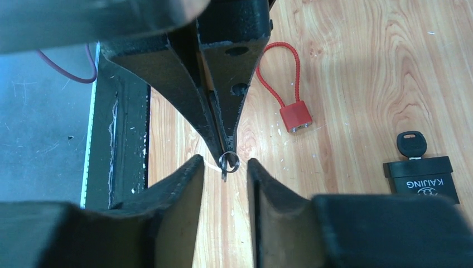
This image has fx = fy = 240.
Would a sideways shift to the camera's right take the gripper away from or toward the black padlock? toward
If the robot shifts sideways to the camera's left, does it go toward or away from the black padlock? away from
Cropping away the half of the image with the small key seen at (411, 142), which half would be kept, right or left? left
